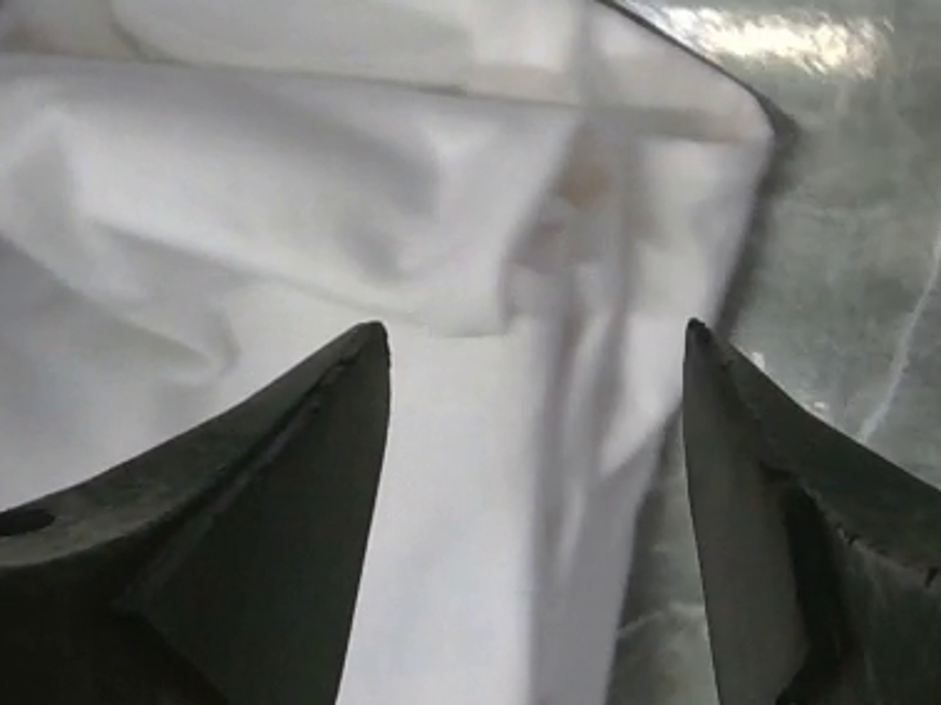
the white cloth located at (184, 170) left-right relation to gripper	Left
